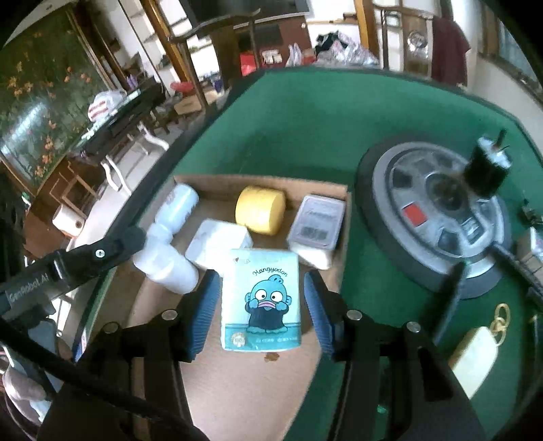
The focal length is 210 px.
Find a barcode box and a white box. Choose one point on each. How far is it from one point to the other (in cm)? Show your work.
Barcode box: at (317, 226), depth ~ 15.1 cm
White box: at (218, 243), depth ~ 18.1 cm
Gap in the image plane ~ 8.0 cm
Depth gap = 18.1 - 15.1 = 3.0 cm
Distance = sqrt(gap in the image plane**2 + depth gap**2) = sqrt(8.0**2 + 3.0**2) = 8.5 cm
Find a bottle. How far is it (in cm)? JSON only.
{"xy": [169, 268], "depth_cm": 16.1}
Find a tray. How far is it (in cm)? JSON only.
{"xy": [237, 390], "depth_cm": 12.6}
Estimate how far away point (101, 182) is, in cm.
193.4
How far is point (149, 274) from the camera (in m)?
0.155
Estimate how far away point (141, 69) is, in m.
1.965
